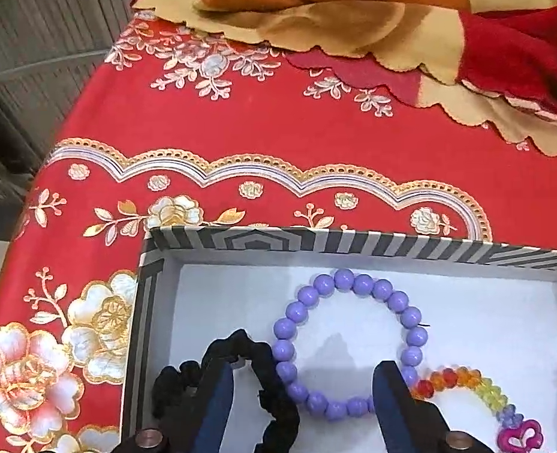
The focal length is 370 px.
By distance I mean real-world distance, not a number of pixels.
[request] Between the spot at (x=400, y=48) and the spot at (x=110, y=191), what's the distance? Round it.
[reply] The estimated distance from the spot at (x=110, y=191) to the spot at (x=400, y=48) is 21 centimetres.
[request] Please report the distance between the lens and the spot at (x=264, y=101). Round it.
[reply] Relative to the camera, the spot at (x=264, y=101) sits at a depth of 23 centimetres.
[request] Find the distance between the spot at (x=400, y=48) and the camera. Round it.
[reply] The spot at (x=400, y=48) lies at roughly 23 centimetres from the camera.
[request] Let me check the distance from the spot at (x=255, y=162) to the spot at (x=190, y=389). Round it.
[reply] Measured point to point, the spot at (x=255, y=162) and the spot at (x=190, y=389) are 12 centimetres apart.
[request] How much extra depth does the spot at (x=326, y=144) have over the spot at (x=470, y=332)? Round it.
[reply] Seen from the camera, the spot at (x=326, y=144) lies further off than the spot at (x=470, y=332) by about 5 centimetres.
[request] From the camera, how far is the spot at (x=110, y=191)? Round it.
[reply] The scene depth at the spot at (x=110, y=191) is 19 centimetres.
[request] The spot at (x=190, y=389) or the spot at (x=255, y=162): which one is farther away from the camera?
[reply] Checking the spot at (x=190, y=389) against the spot at (x=255, y=162), the farther from the camera turns out to be the spot at (x=255, y=162).
[request] How far apart are the spot at (x=326, y=144) and the spot at (x=264, y=101) in real space, point to point? Round it.
[reply] The distance separating the spot at (x=326, y=144) and the spot at (x=264, y=101) is roughly 5 centimetres.
